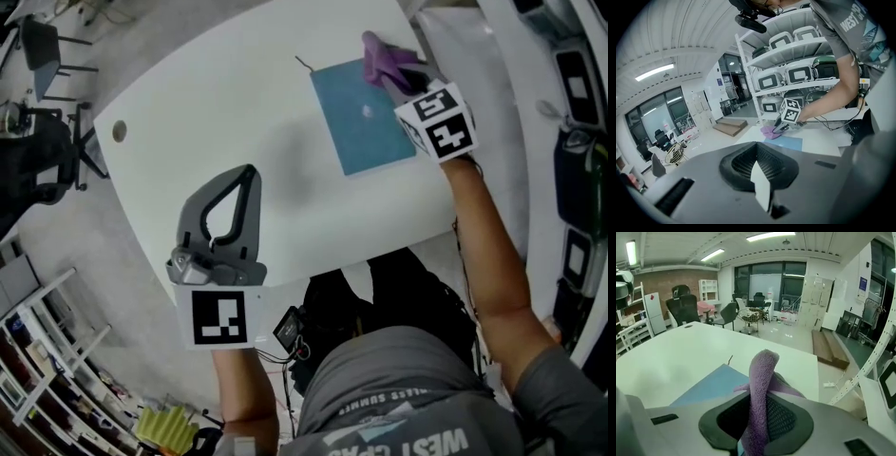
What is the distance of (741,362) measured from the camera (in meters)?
0.235

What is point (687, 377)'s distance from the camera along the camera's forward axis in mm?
173

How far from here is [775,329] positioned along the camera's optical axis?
2.781 metres

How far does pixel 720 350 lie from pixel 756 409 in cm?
23.9

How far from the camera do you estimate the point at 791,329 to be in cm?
288.8

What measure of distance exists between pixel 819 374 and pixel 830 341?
118.6cm

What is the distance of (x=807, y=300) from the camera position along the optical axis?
253.5 cm

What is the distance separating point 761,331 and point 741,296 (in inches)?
102.49

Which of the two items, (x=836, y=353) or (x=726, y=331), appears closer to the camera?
(x=726, y=331)

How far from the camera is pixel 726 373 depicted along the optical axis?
187 mm

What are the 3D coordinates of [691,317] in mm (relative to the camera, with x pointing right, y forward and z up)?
(-970, 1115, 400)

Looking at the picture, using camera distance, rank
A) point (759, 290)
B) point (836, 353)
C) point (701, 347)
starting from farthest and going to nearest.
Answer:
point (759, 290), point (836, 353), point (701, 347)

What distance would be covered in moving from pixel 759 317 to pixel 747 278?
3425mm

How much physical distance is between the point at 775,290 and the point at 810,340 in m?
2.688

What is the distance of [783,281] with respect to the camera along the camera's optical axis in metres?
3.143

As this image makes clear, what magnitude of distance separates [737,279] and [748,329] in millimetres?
3637

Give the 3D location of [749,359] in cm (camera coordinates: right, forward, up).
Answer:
(-2.0, 24.4, -4.5)

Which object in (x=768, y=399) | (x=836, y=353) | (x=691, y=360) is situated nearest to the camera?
(x=768, y=399)

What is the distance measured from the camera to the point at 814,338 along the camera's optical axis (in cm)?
209.2

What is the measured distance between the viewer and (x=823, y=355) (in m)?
1.440

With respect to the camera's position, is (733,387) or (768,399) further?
(733,387)

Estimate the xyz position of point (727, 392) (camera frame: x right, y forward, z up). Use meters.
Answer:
(-0.053, 0.145, -0.089)
